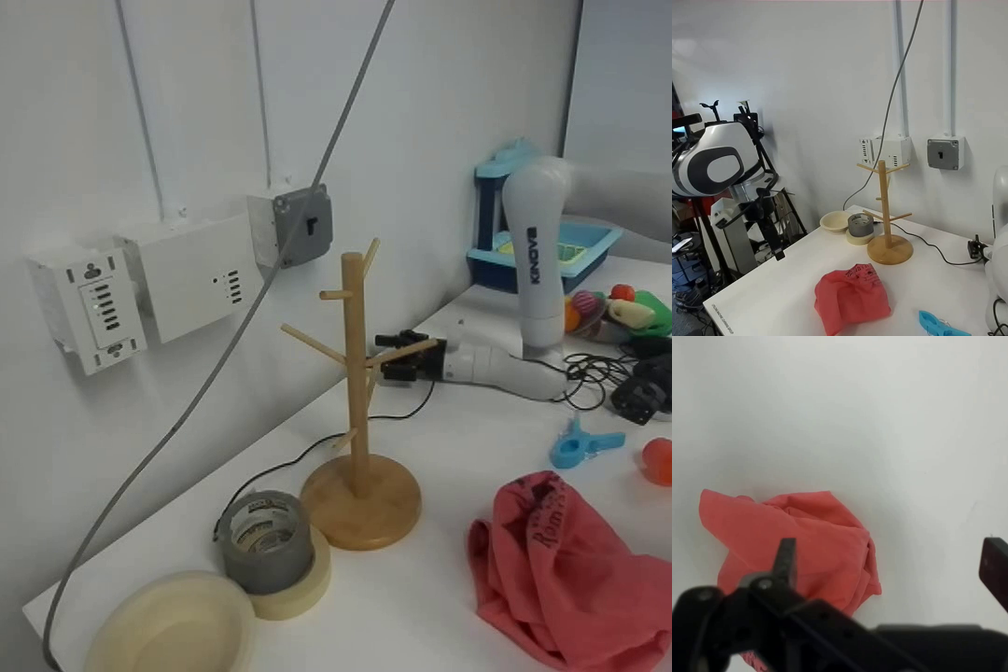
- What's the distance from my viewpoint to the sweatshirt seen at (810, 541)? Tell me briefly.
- In this image, the depth of the sweatshirt seen at (810, 541) is roughly 322 millimetres.
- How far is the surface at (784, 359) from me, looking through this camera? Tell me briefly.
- The range from the camera to the surface at (784, 359) is 325 millimetres.
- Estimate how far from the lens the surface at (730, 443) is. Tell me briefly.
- The z-distance from the camera to the surface at (730, 443) is 359 millimetres.
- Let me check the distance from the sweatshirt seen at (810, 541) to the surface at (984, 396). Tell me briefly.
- The distance of the sweatshirt seen at (810, 541) from the surface at (984, 396) is about 220 millimetres.
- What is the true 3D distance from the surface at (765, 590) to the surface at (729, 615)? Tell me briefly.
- The distance separating the surface at (765, 590) and the surface at (729, 615) is roughly 14 millimetres.
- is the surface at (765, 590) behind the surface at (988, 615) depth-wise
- No.
